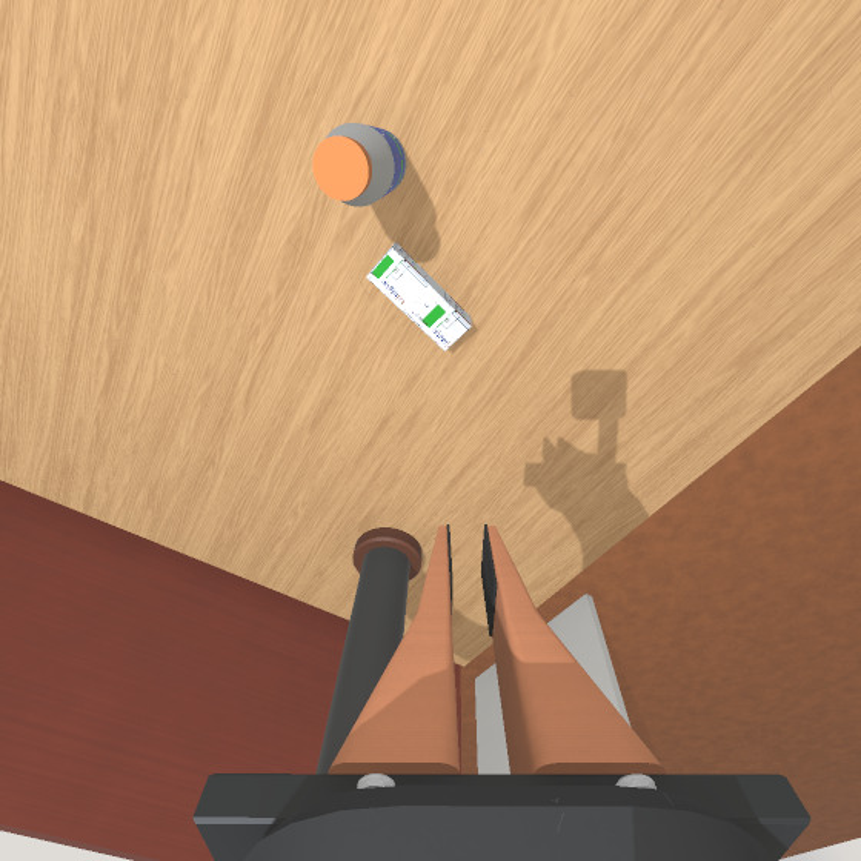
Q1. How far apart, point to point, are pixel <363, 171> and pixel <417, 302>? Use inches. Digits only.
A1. 6

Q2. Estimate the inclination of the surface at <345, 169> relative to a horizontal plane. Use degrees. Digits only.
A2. 0

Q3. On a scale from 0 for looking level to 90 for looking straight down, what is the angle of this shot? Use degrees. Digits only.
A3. 57

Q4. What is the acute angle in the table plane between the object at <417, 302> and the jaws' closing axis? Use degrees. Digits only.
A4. 44

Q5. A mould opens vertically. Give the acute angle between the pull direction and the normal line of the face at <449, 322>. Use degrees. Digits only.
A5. 1

